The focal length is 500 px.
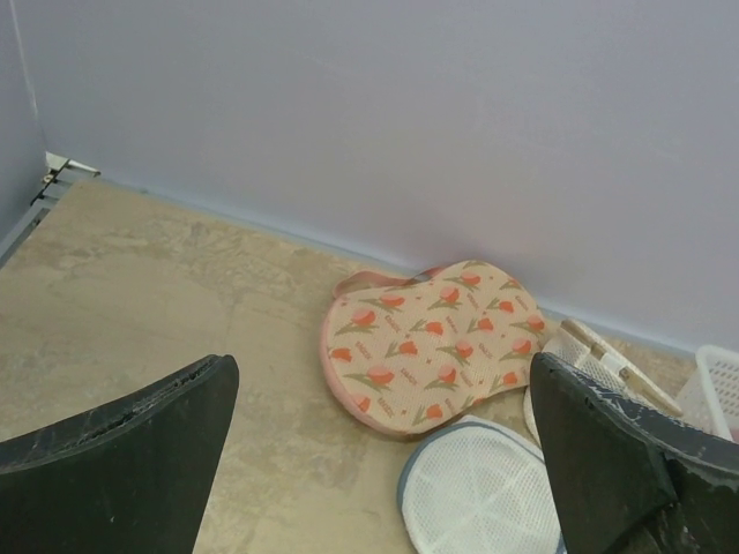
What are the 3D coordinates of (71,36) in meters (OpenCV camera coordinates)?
(-0.297, -0.240, 0.518)

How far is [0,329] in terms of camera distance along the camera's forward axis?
48.0 cm

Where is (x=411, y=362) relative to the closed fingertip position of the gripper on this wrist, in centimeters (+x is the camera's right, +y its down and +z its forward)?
(4.3, 6.8, 39.0)

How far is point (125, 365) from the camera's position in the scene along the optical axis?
1.609 ft

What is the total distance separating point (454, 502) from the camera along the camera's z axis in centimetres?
46.7

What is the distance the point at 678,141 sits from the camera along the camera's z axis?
0.514 metres

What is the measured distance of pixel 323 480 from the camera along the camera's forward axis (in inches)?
18.64

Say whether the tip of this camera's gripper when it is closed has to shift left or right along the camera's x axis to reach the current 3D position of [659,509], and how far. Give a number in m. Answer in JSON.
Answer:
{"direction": "right", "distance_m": 0.040}

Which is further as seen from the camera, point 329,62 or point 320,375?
point 320,375

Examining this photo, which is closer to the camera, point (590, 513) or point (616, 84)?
point (590, 513)

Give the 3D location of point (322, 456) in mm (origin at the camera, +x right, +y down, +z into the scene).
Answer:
(-45, 176, 489)

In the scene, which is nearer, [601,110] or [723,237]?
[601,110]

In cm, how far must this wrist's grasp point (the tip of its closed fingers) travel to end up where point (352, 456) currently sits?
38.1

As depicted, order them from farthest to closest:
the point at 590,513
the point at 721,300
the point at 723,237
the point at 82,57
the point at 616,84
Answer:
1. the point at 721,300
2. the point at 723,237
3. the point at 82,57
4. the point at 616,84
5. the point at 590,513

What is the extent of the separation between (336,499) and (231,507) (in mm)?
94

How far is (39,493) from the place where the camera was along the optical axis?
2.81 inches

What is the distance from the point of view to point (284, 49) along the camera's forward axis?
1.635 ft

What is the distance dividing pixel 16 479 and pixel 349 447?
0.459m

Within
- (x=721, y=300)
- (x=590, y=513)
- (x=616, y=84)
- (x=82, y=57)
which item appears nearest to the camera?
(x=590, y=513)

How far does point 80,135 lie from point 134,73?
0.416 feet

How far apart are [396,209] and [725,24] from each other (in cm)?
38.1

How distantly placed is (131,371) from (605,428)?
48.6cm

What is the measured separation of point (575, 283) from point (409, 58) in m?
0.396

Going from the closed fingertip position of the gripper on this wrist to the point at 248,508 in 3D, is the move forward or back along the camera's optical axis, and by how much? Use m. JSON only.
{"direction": "forward", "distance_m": 0.292}

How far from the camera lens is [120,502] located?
0.090 meters

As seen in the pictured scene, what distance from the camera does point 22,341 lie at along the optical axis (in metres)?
0.478

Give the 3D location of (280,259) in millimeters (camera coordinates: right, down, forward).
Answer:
(-110, -22, 629)
